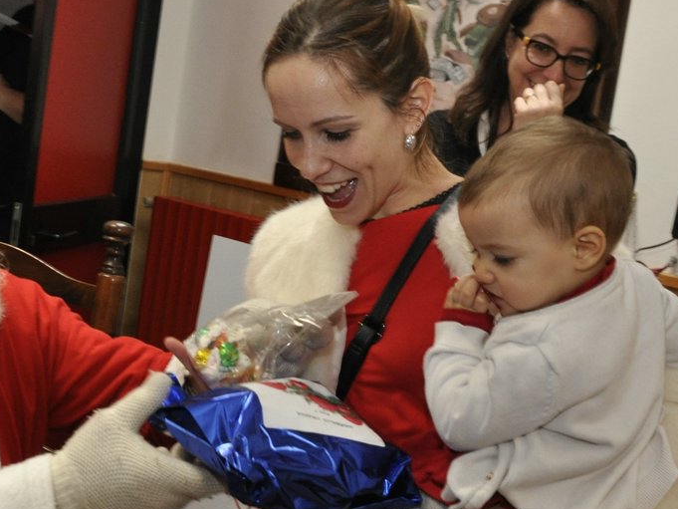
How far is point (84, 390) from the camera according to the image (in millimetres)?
1822

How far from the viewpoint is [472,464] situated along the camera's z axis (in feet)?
4.59

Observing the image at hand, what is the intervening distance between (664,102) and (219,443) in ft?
8.37

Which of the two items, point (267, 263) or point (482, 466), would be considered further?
point (267, 263)

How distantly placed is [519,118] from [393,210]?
1.04ft

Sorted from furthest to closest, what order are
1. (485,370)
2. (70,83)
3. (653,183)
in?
(70,83) → (653,183) → (485,370)

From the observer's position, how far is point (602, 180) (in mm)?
1405

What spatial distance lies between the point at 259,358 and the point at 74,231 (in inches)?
123

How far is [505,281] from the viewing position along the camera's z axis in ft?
4.58

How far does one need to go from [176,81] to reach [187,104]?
123 millimetres

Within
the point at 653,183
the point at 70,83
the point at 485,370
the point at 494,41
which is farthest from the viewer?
the point at 70,83

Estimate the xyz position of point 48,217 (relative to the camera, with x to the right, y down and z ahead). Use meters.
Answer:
(-1.09, -0.14, 4.16)

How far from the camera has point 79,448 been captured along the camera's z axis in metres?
1.36

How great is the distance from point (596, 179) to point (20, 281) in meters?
0.97

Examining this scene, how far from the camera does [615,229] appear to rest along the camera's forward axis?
1438mm

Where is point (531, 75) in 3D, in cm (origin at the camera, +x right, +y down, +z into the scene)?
(37, -34, 226)

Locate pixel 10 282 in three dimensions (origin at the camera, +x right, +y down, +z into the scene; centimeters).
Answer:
(-55, 5, 186)

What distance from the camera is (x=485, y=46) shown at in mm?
2357

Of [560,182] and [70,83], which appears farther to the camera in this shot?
[70,83]

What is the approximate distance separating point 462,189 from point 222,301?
220 cm

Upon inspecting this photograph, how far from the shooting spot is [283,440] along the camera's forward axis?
1.26 metres

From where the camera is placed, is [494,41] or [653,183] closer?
[494,41]

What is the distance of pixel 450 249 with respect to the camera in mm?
1509
